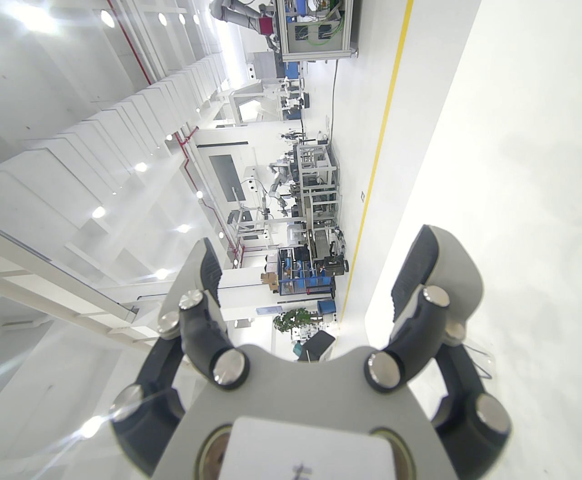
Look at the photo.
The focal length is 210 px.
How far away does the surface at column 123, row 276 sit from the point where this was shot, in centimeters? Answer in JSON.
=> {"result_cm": 424.9}
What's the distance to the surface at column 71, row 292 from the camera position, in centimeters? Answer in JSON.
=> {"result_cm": 339.0}
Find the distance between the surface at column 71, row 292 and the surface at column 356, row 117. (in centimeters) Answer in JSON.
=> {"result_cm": 535.5}
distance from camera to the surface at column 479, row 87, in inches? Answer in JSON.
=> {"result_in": 9.7}
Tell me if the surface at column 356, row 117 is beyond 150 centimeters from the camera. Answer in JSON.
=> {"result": true}
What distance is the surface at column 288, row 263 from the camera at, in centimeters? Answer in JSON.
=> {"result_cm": 553.6}
